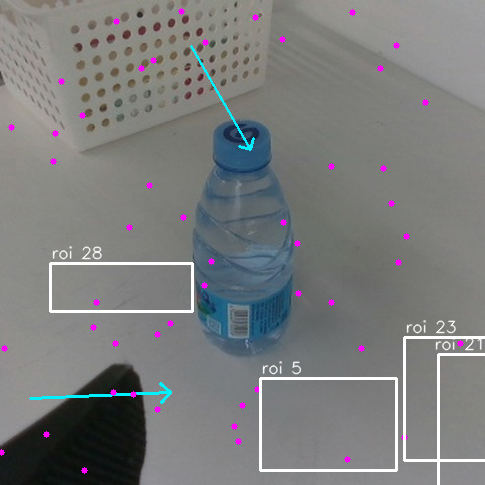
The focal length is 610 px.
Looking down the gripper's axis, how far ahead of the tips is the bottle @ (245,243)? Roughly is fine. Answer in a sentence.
Moving straight along its axis, the tool tip reaches the level of the bottle @ (245,243) after 23 cm.
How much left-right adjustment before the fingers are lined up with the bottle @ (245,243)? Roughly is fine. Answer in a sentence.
The off-center distance of the bottle @ (245,243) from the gripper centerline is 4 cm to the left.
